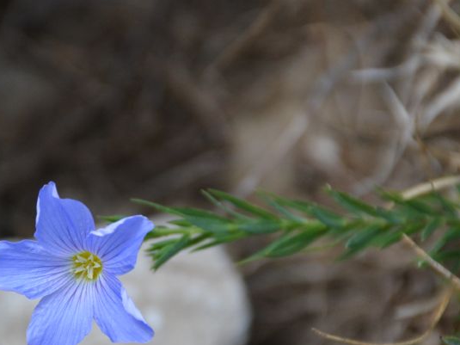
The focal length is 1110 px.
Q: Which one is less deep in the scene, the spot at pixel (207,68) or the spot at pixel (61,335)?
A: The nearer one is the spot at pixel (61,335).
Q: Tell which is farther away: the spot at pixel (336,42) or the spot at pixel (375,232).
A: The spot at pixel (336,42) is the more distant one.
Q: How far is the blue flower from where the picture was taken (cm)?
A: It's 18.4 centimetres away.
Q: How far off is the flower petal at (24,268) from whoever took this picture (cm)?
A: I'd say 17.6 centimetres.
